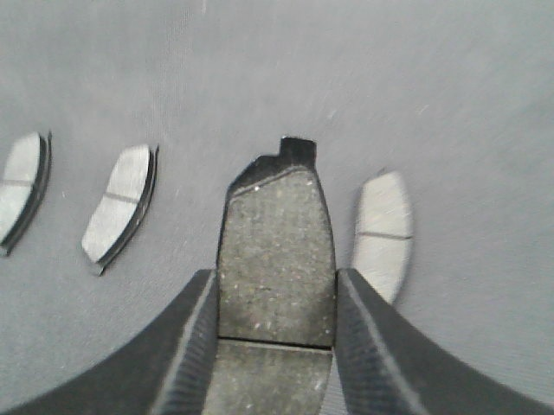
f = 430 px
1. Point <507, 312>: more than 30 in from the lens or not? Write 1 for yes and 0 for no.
0
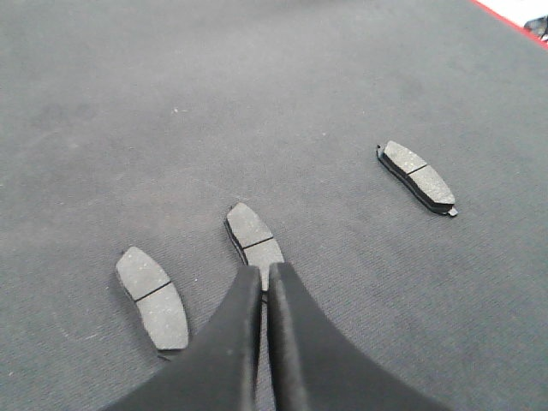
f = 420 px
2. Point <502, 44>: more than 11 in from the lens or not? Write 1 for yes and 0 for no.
1
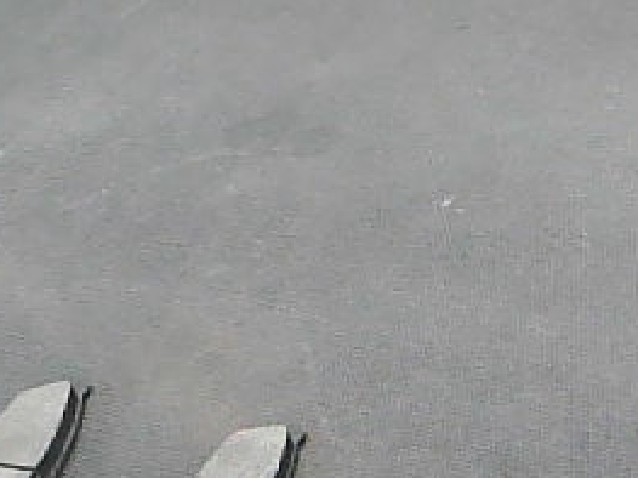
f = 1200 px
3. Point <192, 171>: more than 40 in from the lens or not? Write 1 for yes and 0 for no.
0
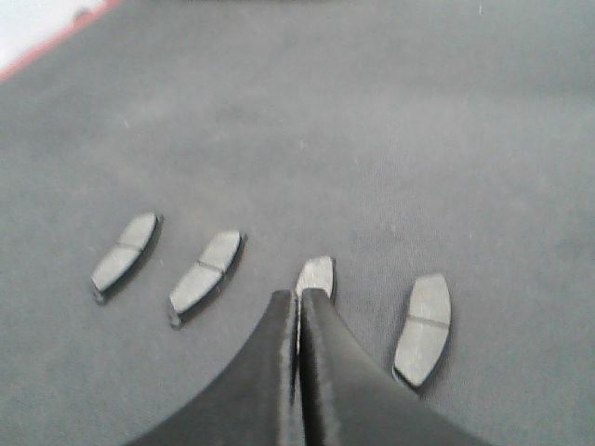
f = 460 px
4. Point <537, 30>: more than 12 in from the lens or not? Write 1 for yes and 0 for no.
1
